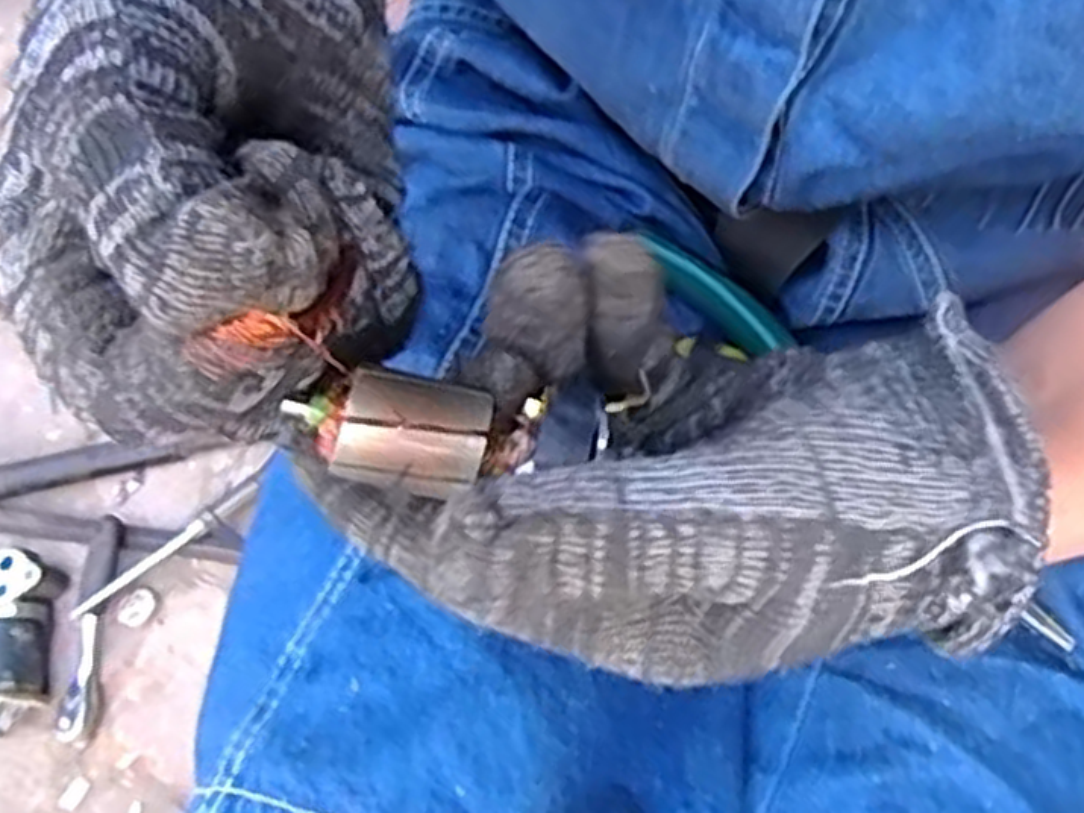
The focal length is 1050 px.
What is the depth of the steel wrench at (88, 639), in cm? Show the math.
Opposite edges: (109, 515), (74, 744)
Actual size across the view ~ 15.9 cm
Size in the image = sqrt((109 - 74)**2 + (744 - 515)**2) = 232 px
Distance from the camera = focal length * actual size / size in the image = 1050 * 15.9 / 232 = 72.0 cm
